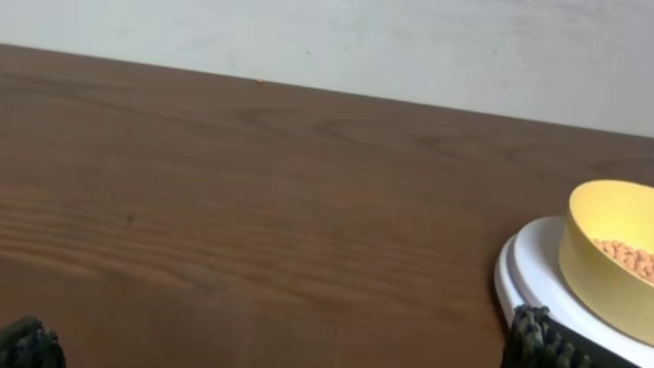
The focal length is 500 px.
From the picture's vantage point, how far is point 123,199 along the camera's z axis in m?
0.368

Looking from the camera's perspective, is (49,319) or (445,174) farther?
(445,174)

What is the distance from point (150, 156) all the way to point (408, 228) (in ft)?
0.748

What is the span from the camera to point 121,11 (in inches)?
21.47

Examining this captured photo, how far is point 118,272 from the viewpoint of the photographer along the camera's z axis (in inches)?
12.16

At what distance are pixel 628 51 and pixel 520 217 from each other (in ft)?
0.979

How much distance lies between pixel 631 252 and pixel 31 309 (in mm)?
387

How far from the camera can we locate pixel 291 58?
0.588 metres

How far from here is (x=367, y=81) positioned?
0.609 meters

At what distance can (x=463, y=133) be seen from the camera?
580 millimetres

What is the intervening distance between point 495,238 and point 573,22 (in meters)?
0.312

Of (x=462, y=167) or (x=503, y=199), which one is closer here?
(x=503, y=199)

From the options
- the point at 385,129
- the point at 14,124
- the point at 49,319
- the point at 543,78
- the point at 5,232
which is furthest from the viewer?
the point at 543,78

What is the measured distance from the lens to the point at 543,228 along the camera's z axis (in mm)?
368

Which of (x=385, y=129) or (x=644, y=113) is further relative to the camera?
(x=644, y=113)

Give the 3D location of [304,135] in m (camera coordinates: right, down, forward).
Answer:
(-0.023, -0.050, 0.507)

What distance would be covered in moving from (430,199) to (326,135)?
0.129m

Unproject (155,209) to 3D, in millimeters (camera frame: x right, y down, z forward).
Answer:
(-130, 20, 366)

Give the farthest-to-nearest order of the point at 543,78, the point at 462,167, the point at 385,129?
the point at 543,78 > the point at 385,129 > the point at 462,167

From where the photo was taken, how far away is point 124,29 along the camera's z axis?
0.558 meters

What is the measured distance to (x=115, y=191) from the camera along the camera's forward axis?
37.5cm

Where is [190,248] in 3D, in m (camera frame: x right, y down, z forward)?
(-0.096, 0.045, 0.341)

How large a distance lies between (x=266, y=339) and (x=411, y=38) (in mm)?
412
